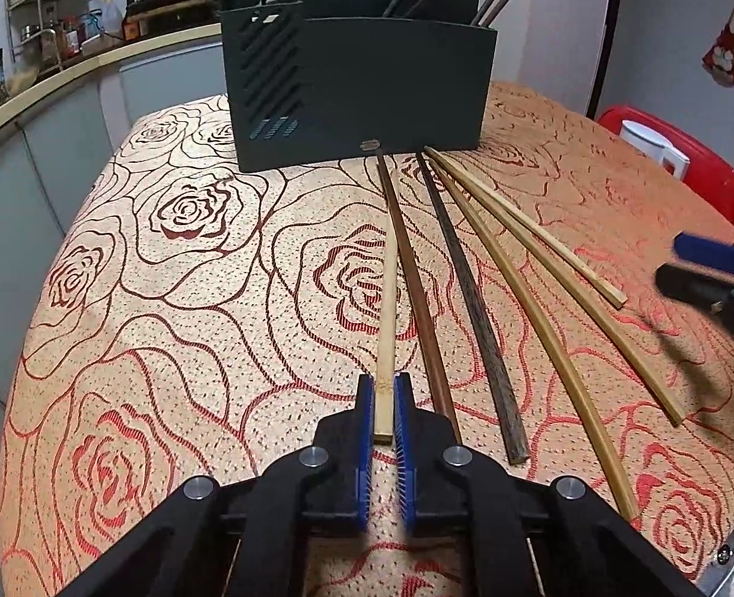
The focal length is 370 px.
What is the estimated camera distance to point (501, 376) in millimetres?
134

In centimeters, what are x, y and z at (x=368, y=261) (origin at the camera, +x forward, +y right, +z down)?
(19.0, 0.1, -1.9)

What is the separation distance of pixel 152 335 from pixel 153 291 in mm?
32

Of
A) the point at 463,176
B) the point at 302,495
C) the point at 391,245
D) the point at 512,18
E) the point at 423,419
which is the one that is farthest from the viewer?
the point at 512,18

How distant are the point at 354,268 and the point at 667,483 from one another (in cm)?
18.4

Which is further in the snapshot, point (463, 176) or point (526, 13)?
point (526, 13)

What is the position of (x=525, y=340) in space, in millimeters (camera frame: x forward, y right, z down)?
(155, 72, 19)

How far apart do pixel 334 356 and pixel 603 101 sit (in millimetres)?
2607

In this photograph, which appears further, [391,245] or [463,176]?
[463,176]

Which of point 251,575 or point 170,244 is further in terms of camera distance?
point 170,244

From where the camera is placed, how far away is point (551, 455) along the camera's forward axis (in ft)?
0.381

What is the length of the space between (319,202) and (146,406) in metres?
0.160

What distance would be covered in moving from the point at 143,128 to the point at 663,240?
0.579m

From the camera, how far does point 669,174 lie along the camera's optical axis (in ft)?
1.102

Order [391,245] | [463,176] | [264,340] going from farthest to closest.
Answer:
1. [463,176]
2. [391,245]
3. [264,340]

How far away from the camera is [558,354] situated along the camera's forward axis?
0.146 m

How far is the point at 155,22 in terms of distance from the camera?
83.6 cm

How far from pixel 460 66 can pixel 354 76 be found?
86 millimetres

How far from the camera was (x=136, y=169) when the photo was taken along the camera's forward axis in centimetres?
28.2

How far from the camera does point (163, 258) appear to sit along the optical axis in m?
0.191

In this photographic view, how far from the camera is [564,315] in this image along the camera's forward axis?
0.545 ft

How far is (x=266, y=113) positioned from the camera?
0.233 meters

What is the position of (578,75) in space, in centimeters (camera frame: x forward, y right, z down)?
(83.6, 64.7, -69.2)
